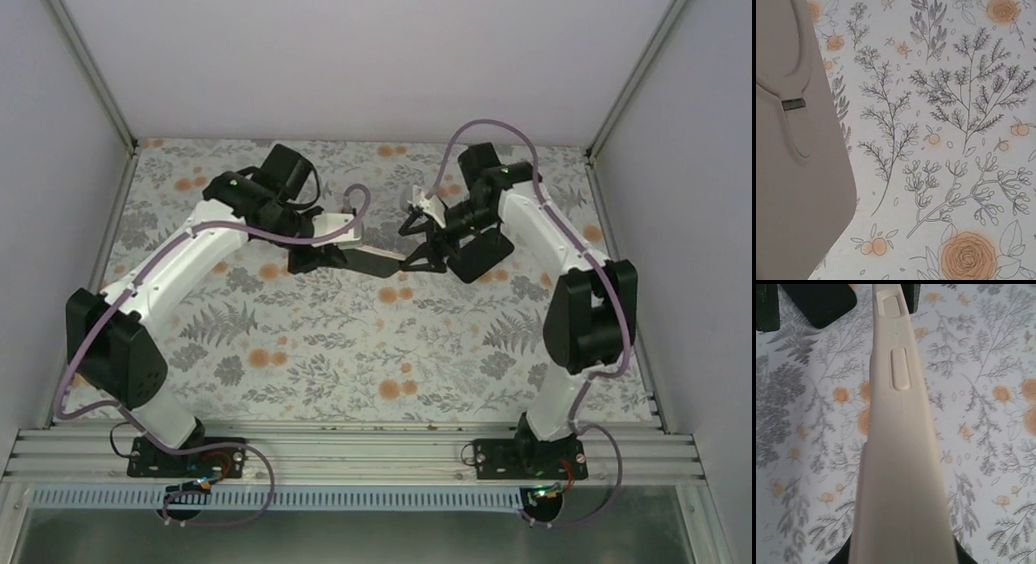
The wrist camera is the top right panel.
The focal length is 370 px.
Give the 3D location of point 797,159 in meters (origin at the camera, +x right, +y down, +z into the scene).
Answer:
(-0.028, 0.005, 0.107)

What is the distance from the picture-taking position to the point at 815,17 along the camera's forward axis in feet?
1.265

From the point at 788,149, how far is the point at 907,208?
194 mm

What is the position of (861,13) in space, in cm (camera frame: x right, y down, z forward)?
(-3.4, -12.7, 37.3)

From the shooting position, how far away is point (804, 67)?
12.3cm

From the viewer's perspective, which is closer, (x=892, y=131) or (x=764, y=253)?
(x=764, y=253)

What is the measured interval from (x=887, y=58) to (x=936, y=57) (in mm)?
45

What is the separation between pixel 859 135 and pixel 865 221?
0.241 ft

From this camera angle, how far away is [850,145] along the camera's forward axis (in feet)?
1.045

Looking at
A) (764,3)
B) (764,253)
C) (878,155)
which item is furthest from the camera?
(878,155)

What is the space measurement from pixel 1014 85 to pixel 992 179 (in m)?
0.083

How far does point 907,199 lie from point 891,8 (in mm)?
192

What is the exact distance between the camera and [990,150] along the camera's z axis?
0.288m

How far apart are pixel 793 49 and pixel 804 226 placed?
55mm

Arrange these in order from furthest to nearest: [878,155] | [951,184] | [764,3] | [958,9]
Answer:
[958,9] > [878,155] > [951,184] > [764,3]

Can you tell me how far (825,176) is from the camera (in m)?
0.123

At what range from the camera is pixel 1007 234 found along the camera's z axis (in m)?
0.262

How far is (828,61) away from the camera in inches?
14.14

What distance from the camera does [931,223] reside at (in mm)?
278

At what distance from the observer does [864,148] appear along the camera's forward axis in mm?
315

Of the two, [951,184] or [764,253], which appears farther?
[951,184]

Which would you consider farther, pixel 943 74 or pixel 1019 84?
pixel 943 74

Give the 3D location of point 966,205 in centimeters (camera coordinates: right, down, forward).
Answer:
(5.2, 4.8, 27.7)
